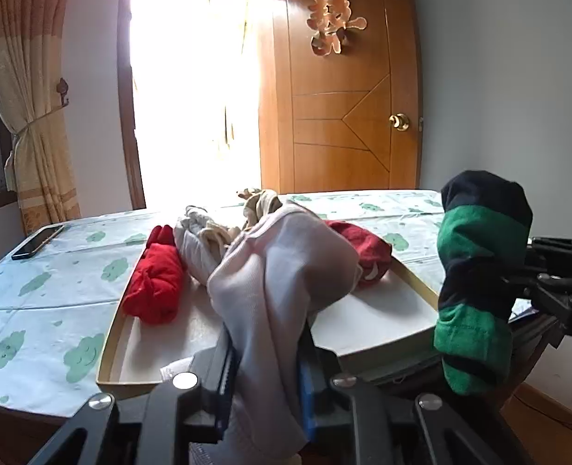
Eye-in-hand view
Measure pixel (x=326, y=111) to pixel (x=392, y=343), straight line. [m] 1.178 meters
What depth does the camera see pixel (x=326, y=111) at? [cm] 118.8 centimeters
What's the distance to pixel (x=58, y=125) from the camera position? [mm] 788 millimeters
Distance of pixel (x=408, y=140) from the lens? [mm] 950 millimeters
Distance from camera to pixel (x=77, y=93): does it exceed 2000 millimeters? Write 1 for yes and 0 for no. 0
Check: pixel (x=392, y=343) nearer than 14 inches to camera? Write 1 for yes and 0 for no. 1
